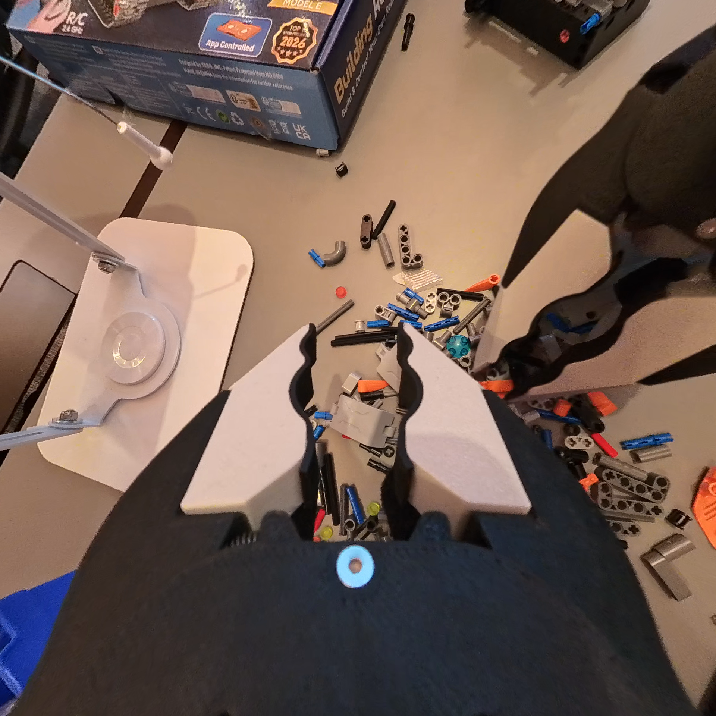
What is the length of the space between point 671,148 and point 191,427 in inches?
6.17

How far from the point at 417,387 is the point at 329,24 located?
9.49 inches

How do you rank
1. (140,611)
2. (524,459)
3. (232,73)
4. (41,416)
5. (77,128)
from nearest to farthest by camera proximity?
(140,611), (524,459), (232,73), (41,416), (77,128)

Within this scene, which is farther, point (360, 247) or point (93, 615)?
point (360, 247)

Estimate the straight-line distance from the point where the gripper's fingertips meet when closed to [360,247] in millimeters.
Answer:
105

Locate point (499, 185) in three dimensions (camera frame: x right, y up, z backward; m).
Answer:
(0.101, 0.122, -0.214)

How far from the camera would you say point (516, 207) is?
0.209 m

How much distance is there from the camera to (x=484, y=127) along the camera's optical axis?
0.726 feet

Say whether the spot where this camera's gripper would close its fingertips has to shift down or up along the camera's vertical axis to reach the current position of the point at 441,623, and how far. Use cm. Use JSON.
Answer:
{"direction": "down", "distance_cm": 5.4}

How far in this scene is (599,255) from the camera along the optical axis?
0.369 feet

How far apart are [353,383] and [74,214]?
332 millimetres

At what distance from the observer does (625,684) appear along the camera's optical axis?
1.50 inches

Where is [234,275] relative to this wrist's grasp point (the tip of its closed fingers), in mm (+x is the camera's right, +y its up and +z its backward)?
(-101, 53, -94)

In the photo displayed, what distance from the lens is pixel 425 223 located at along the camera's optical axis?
22.2 centimetres

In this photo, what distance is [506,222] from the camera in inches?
8.26

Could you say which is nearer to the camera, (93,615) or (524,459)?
(93,615)

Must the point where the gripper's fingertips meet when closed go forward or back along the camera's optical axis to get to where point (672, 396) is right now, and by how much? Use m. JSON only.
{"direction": "forward", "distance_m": 0.025}

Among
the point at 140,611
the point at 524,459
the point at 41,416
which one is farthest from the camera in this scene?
the point at 41,416

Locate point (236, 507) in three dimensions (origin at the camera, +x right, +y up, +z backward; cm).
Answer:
(-2.5, -3.1, -6.2)

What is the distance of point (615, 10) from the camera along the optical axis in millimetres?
188

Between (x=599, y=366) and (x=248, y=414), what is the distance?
5.74 inches

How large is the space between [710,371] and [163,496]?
0.177 metres

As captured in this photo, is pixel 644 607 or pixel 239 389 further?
pixel 239 389

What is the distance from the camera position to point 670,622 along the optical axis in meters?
0.163

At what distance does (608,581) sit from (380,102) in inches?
12.21

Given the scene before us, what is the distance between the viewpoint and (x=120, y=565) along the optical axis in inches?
2.07

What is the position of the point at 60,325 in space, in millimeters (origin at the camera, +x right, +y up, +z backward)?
(-281, 31, -284)
